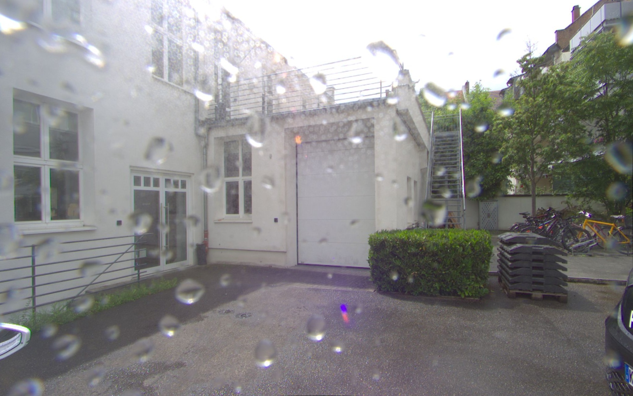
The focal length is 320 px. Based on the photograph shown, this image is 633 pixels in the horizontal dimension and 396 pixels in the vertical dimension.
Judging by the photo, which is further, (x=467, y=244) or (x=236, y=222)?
(x=236, y=222)

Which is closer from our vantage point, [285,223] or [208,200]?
[285,223]

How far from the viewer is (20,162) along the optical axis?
5.98 metres

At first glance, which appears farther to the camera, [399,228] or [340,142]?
[340,142]

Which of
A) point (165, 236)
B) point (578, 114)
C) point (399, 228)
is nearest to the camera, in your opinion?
point (399, 228)

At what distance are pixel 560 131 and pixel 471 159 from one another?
19.6 feet

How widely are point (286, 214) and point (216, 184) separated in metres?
2.53

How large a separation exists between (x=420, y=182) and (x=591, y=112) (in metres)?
6.15

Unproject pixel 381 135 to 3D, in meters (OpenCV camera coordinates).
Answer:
(1.54, -1.56, 7.65)

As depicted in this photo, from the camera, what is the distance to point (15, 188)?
5.52 m

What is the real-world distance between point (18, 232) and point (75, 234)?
0.94 m

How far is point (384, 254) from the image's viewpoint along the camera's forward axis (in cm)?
564

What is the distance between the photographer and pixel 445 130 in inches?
683

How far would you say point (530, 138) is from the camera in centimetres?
1116

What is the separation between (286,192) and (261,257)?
191 cm

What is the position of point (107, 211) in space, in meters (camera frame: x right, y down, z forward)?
(-4.56, 0.15, 7.06)

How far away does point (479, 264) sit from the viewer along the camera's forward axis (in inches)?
207

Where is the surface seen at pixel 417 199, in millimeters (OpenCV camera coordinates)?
(3663, -169, 11806)

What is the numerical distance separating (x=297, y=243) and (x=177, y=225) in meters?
3.93

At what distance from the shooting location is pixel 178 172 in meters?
8.96

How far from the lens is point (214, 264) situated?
9.40 meters

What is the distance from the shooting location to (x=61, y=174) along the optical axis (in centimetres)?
828

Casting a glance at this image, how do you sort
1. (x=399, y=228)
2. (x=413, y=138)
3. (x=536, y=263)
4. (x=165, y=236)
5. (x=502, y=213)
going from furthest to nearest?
(x=502, y=213) > (x=413, y=138) > (x=165, y=236) > (x=399, y=228) > (x=536, y=263)
